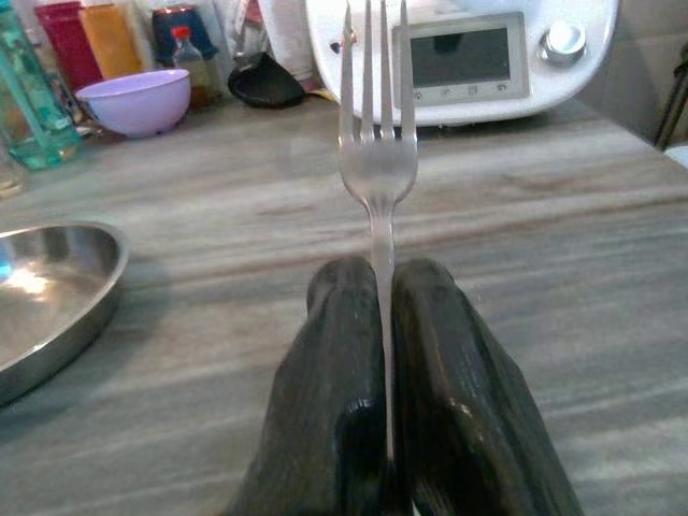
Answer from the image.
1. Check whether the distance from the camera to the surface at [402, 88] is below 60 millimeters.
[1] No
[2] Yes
1
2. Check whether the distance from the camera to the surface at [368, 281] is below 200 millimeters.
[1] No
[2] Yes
2
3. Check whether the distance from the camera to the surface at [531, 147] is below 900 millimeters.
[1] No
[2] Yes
2
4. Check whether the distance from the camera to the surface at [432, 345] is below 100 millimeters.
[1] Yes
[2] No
1
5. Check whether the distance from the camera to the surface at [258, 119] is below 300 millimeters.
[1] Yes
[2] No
2
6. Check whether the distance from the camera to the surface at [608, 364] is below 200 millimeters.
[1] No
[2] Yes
2
